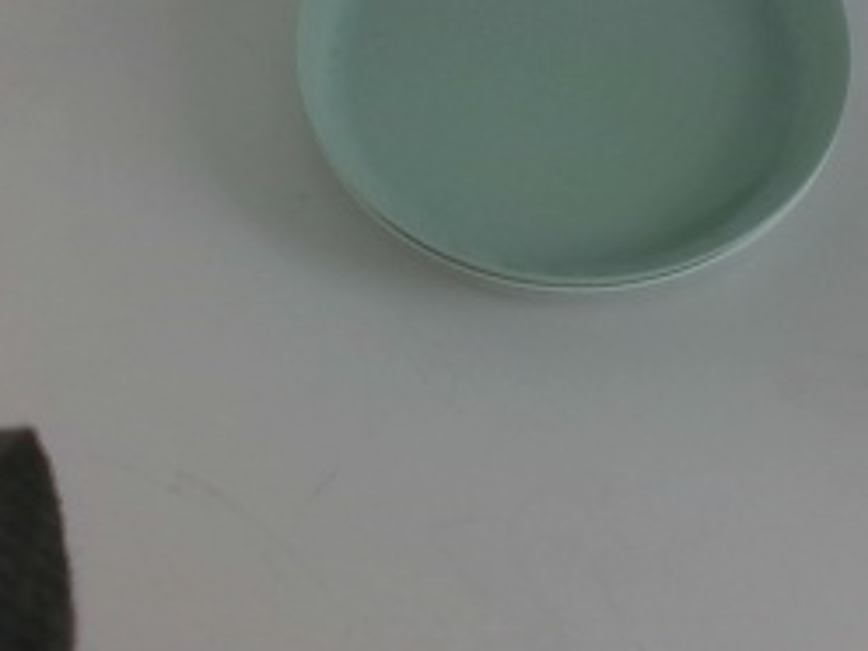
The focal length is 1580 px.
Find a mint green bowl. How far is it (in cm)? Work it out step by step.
Location: (572, 33)
Edge pixels: (299, 57), (848, 57)
Size in pixels = 848 - 299 = 549 px
True size ≈ 18.6 cm
Depth = focal length · true size / size in pixels = 1580 · 18.6 / 549 = 53.5 cm
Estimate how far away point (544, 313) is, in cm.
50.8
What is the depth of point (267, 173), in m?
0.537
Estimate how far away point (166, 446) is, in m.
0.485
